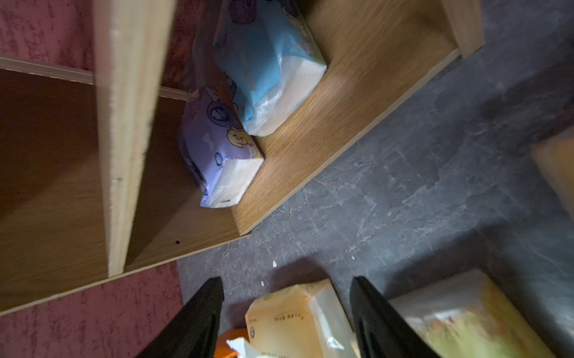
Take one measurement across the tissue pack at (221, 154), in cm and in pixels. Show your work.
Real size ≈ 15.9 cm
Opposite edges: (196, 90), (239, 200)
Apparent size = √((239 − 196)² + (200 − 90)²) = 118 px
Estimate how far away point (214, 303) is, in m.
0.089
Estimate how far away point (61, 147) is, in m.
0.241
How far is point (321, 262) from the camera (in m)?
0.222
